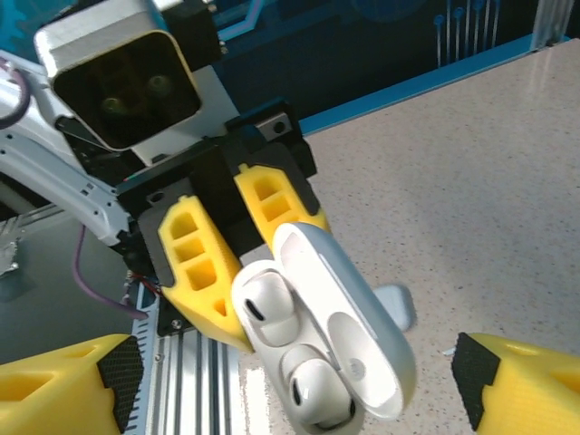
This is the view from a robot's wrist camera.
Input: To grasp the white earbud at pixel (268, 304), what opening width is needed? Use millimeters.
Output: 14 mm
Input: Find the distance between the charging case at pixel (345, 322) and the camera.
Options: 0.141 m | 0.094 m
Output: 0.094 m
